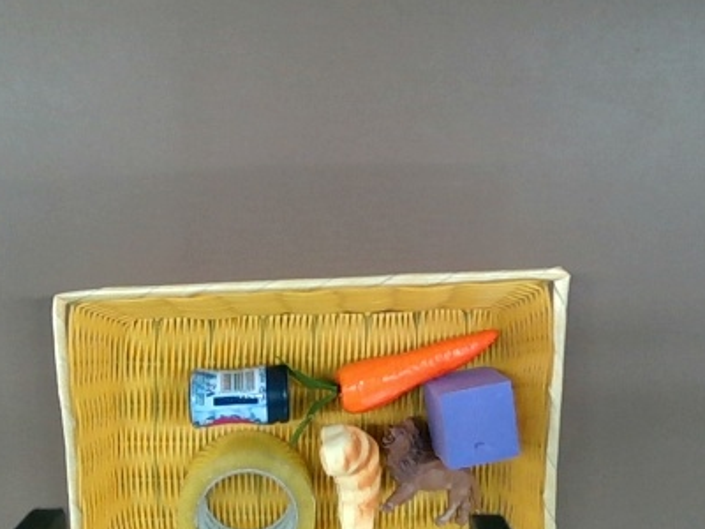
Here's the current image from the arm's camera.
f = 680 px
depth from camera for pixel (534,14)
Answer in m.
0.567 m
Please tell me the depth of the tape @ (196,514) as seen from the camera. Answer in m.
0.534 m
Quick one: depth of pixel (233,39)? Answer in m.
0.546 m
